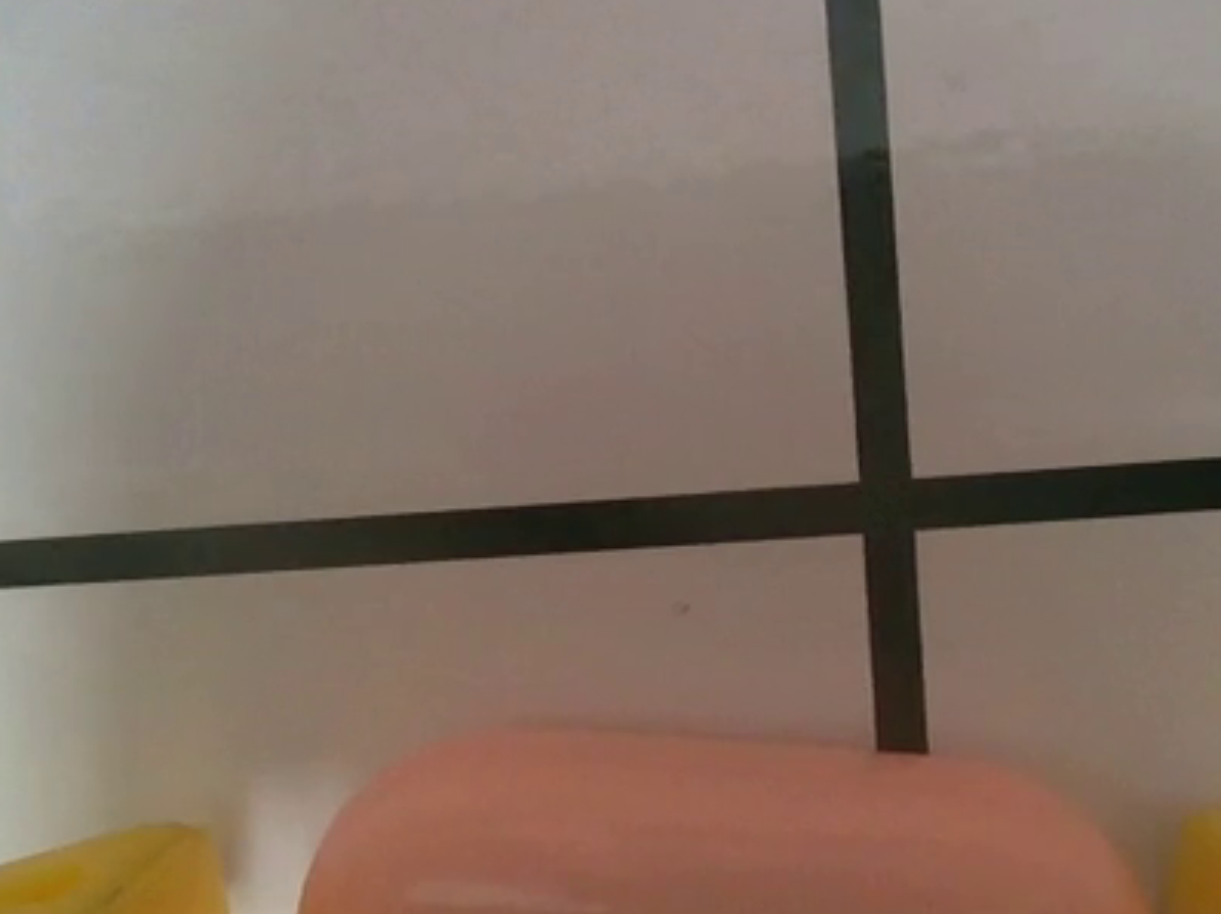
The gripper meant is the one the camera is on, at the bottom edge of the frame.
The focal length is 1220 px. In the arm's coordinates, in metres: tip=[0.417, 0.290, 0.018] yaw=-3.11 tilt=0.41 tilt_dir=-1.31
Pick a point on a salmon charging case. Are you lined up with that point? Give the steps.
Salmon charging case: at (713, 900)
Where the gripper would land: (691, 883)
Error right in the picture ≈ 0.003 m
Error up in the picture ≈ 0.005 m
Picture right, in the arm's axes = (cos(yaw), sin(yaw)) = (cos(-3.11), sin(-3.11)) = (-1.000, -0.032)
Picture up, in the arm's axes = (-sin(yaw), cos(yaw)) = (0.032, -1.000)
Move = error right * picture right + error up * picture up = 0.003 * (-1.000, -0.032) + 0.005 * (0.032, -1.000) = (-0.003, -0.005) m
Target = tip + move = (0.417, 0.290) + (-0.003, -0.005) = (0.414, 0.285) m
Distance to move = sqrt((-0.003)^2 + (-0.005)^2) = 0.006 m
Lined up (within 0.02 m)? 0.006 < 0.02, so yes
